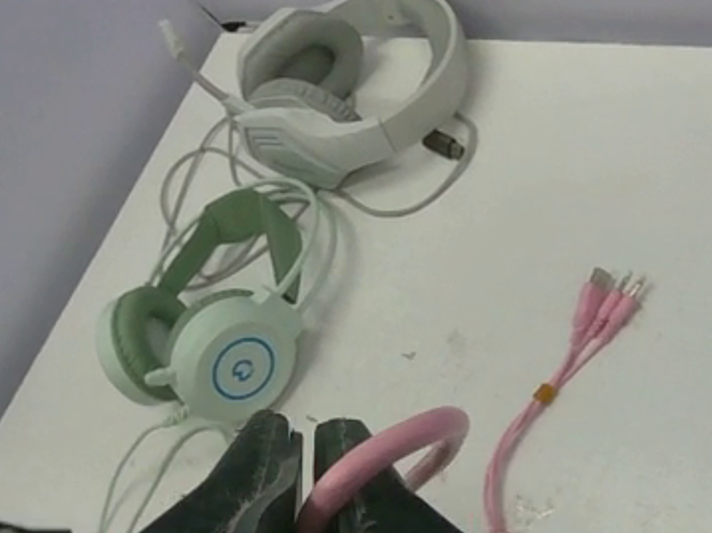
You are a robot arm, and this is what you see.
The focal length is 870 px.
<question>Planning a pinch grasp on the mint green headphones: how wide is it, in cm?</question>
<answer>It's about 18.6 centimeters across.</answer>
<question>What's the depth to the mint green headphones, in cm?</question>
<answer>63.3 centimeters from the camera.</answer>
